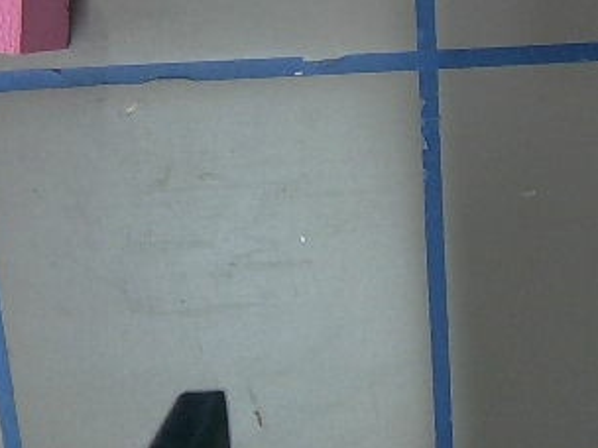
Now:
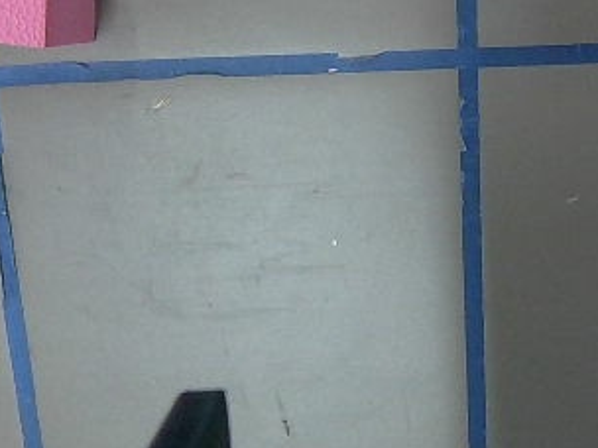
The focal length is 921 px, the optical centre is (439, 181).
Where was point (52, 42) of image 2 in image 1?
[26, 49]
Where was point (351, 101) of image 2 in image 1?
[316, 102]
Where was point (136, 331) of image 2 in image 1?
[112, 328]
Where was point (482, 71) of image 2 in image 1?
[442, 72]
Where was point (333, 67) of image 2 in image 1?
[299, 71]
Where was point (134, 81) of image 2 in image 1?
[107, 86]
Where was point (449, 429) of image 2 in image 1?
[416, 417]
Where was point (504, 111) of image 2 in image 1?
[463, 110]
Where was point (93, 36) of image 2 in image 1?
[66, 43]
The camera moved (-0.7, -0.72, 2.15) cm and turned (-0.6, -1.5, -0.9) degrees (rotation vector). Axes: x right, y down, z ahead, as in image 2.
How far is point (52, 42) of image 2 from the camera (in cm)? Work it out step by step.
Same point in image 1: (26, 49)
Lens distortion: small
With the camera's turn undone = (26, 49) rotated by (0.6, 1.5, 0.9) degrees = (56, 34)
Parallax in y = 34 - 42 = -8 px, too small to triangulate
Depth by eye ≈ 39.8 cm
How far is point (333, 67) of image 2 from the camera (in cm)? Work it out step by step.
Same point in image 1: (299, 71)
Lens distortion: small
With the camera's turn undone = (299, 71) rotated by (0.6, 1.5, 0.9) degrees = (325, 60)
Parallax in x = 325 - 333 = -8 px, too small to triangulate
Depth by eye ≈ 45.2 cm
